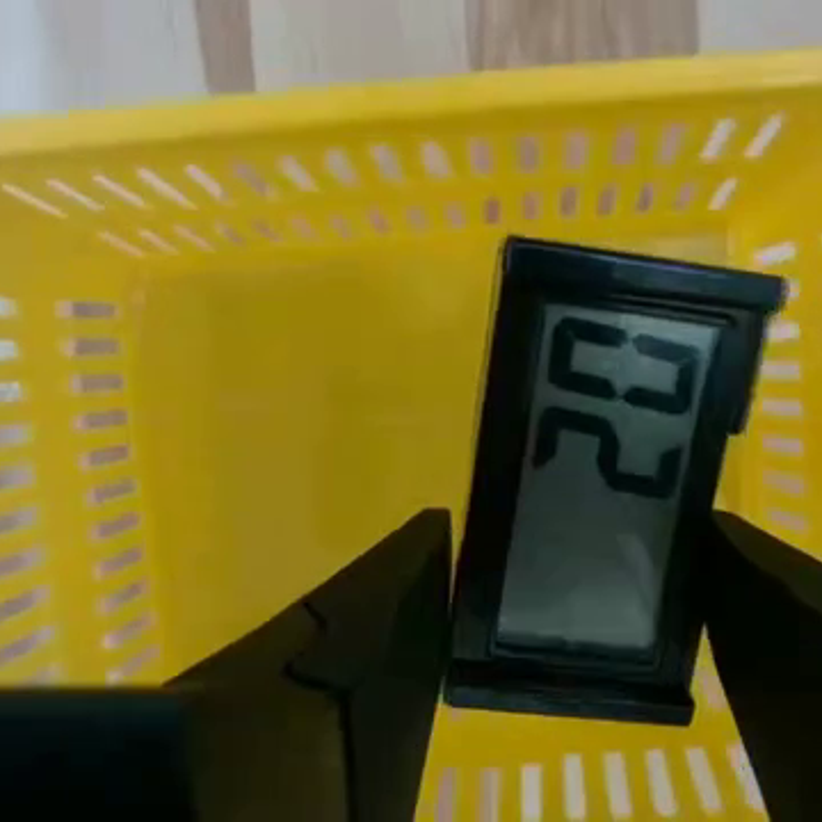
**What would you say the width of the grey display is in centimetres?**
2.0

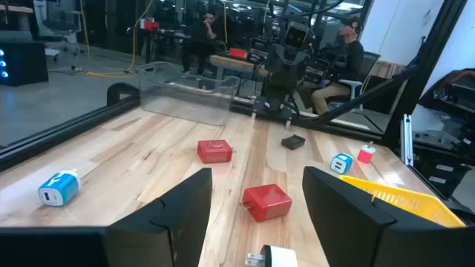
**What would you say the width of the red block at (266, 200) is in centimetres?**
6.5

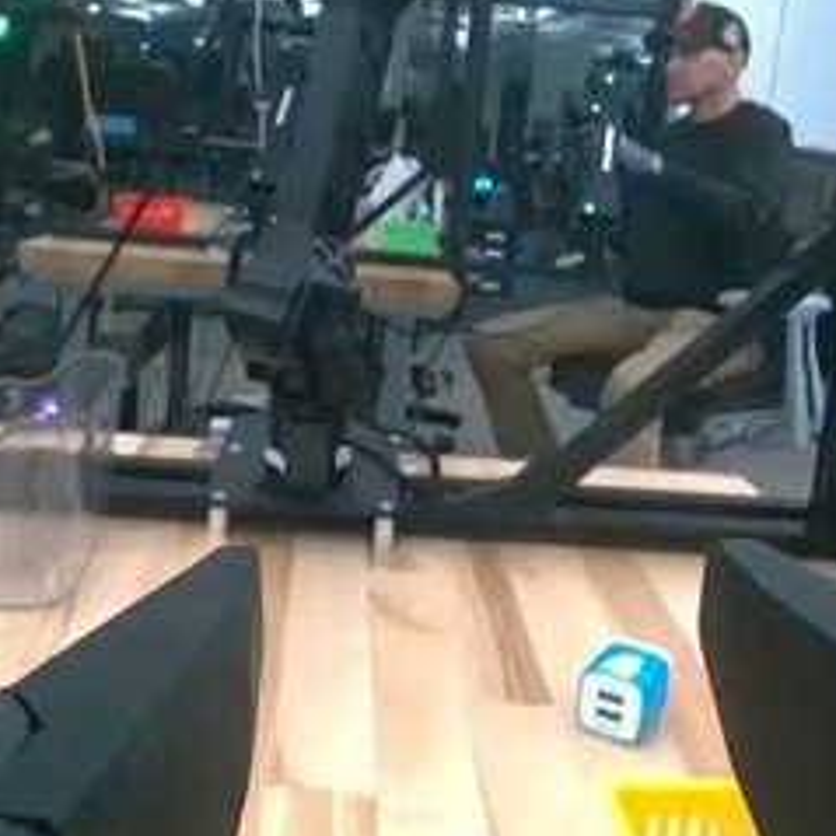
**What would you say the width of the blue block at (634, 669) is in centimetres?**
4.1

